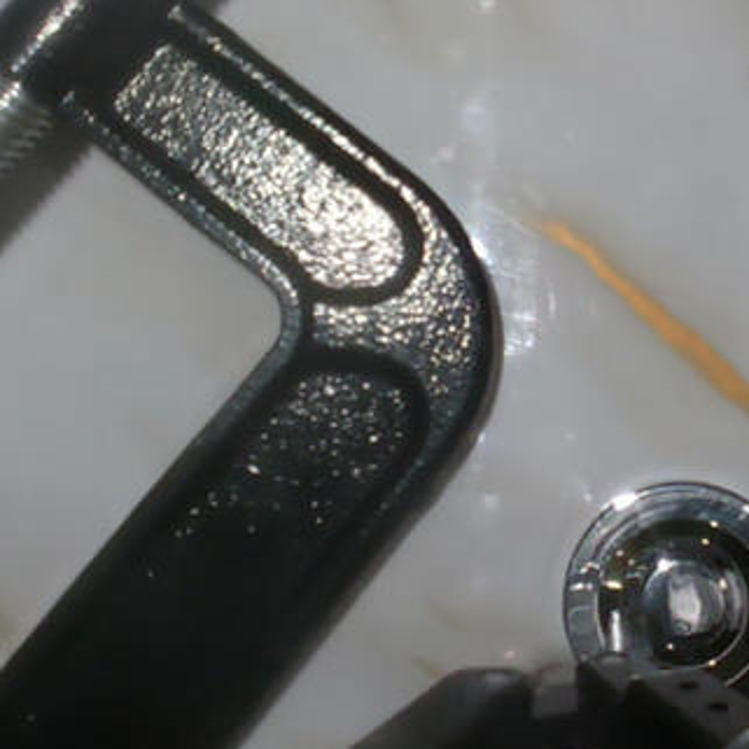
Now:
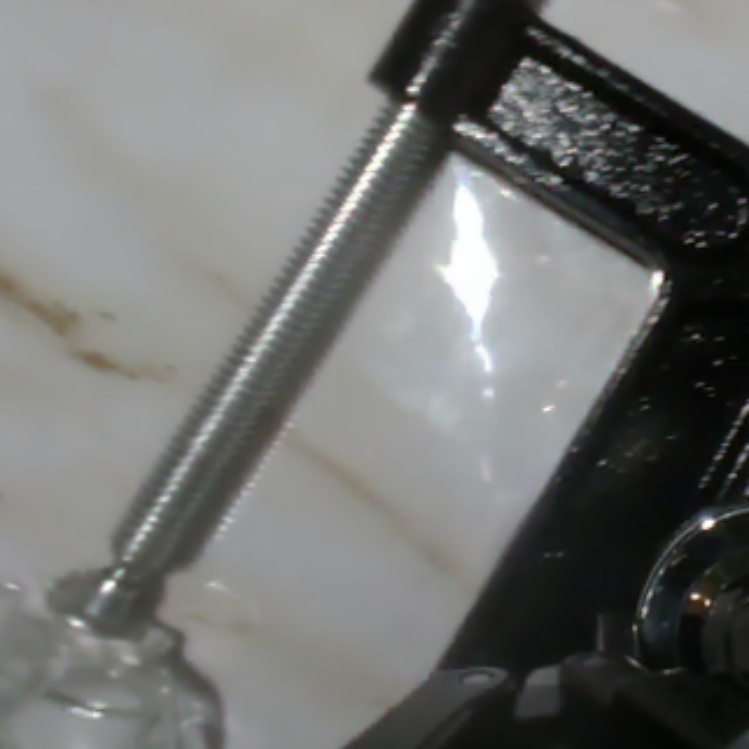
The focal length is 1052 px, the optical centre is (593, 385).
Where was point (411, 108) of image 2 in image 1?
[17, 86]
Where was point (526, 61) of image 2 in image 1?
[166, 49]
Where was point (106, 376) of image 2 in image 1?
out of view
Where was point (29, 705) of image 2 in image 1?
out of view
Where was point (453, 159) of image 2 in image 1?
[91, 154]
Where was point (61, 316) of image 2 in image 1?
out of view
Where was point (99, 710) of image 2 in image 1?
out of view
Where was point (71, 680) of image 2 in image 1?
out of view
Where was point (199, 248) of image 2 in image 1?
out of view
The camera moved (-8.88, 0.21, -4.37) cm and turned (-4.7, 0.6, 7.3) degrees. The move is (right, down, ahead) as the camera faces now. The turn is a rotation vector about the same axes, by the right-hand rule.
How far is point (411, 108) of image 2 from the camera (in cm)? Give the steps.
Match in image 1: (17, 86)
Lens distortion: small
Without the rotation = (17, 86) rotated by (4.7, -0.6, -7.3) degrees = (-52, 68)
Parallax in x = -52 - 411 = -463 px
Pixels from centre = -52 - 593 = -645 px
Depth = (focal length * move right - pixels from centre * move ahead) / parallax = (1052 * (-8.88) - (-645) * (-4.37)) / (-463) = (-9341.76 - 2818.65) / (-463) = -12160.41 / (-463) = 26.3 cm
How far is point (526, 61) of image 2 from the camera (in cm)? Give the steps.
Match in image 1: (166, 49)
Lens distortion: small
Without the rotation = (166, 49) rotated by (4.7, -0.6, -7.3) degrees = (95, 10)
Parallax in x = 95 - 526 = -431 px
Pixels from centre = 95 - 593 = -498 px
Depth = (focal length * move right - pixels from centre * move ahead) / parallax = (1052 * (-8.88) - (-498) * (-4.37)) / (-431) = (-9341.76 - 2176.26) / (-431) = -11518.02 / (-431) = 26.7 cm
